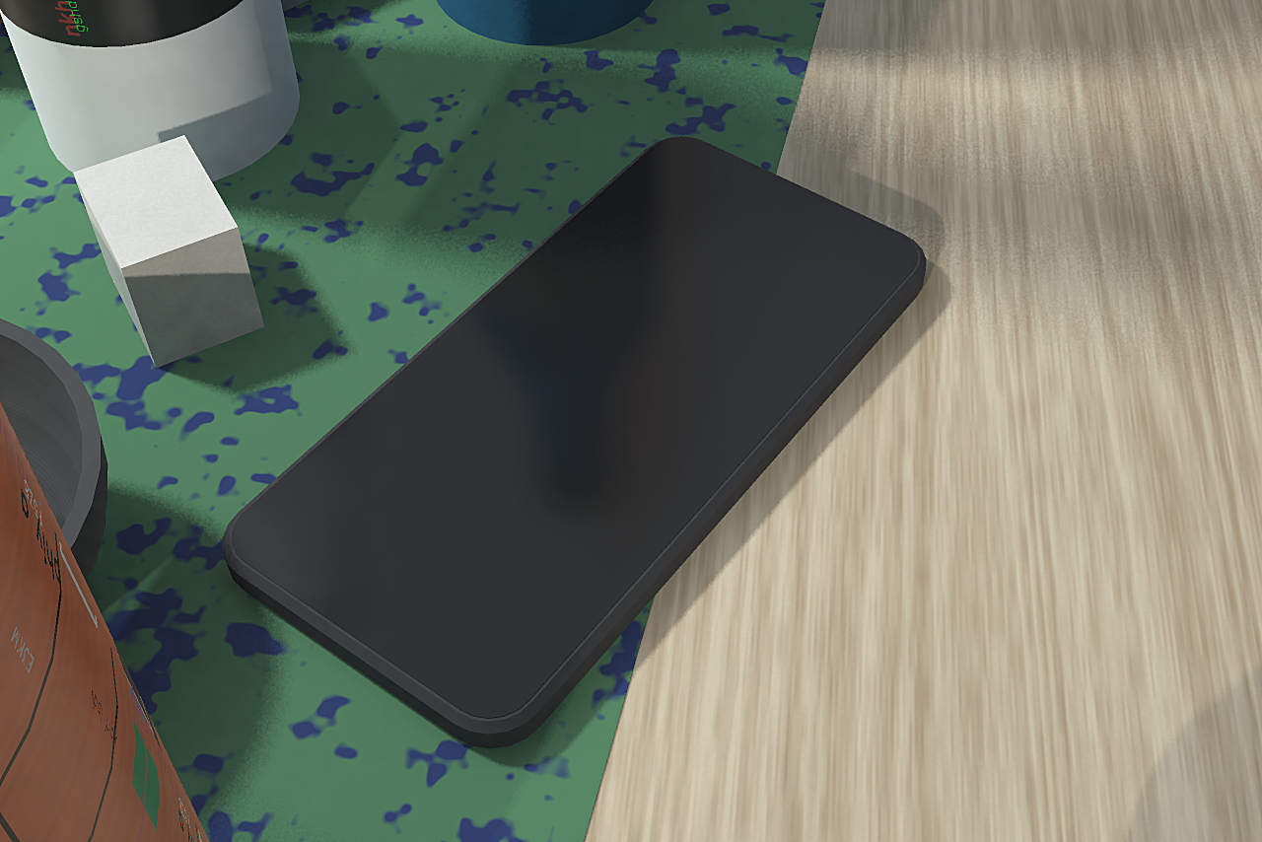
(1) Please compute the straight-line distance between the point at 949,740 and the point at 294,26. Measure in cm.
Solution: Best guess: 24.7 cm.
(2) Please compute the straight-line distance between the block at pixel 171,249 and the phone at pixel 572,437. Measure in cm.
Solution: Best guess: 8.6 cm.
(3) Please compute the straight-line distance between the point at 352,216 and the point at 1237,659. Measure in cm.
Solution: Best guess: 20.6 cm.
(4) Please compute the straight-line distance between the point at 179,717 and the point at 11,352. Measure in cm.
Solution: Best guess: 7.2 cm.
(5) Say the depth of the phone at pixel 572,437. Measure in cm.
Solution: I'd estimate 30.4 cm.
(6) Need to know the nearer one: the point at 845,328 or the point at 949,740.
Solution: The point at 949,740, I think.
